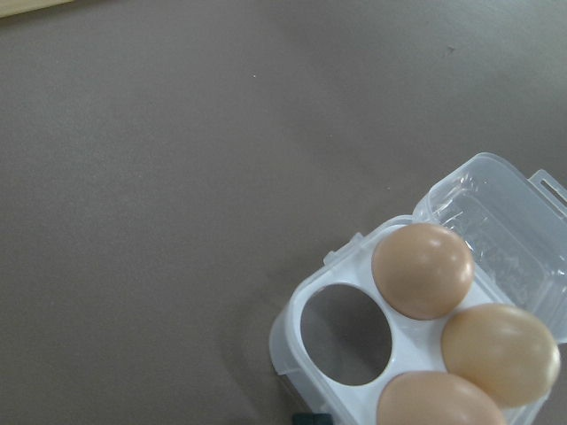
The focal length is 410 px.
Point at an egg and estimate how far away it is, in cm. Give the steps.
Pixel: (422, 263)
Endpoints: (389, 234), (458, 304)
Apparent size = sqrt((458 - 389)^2 + (304 - 234)^2) = 98 px
Actual size: about 4.0 cm
Distance = focal length * actual size / apparent size = 410 * 4.0 / 98 = 16.7 cm
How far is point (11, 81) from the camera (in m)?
0.218
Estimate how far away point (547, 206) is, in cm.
25.7
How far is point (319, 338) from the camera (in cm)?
19.5
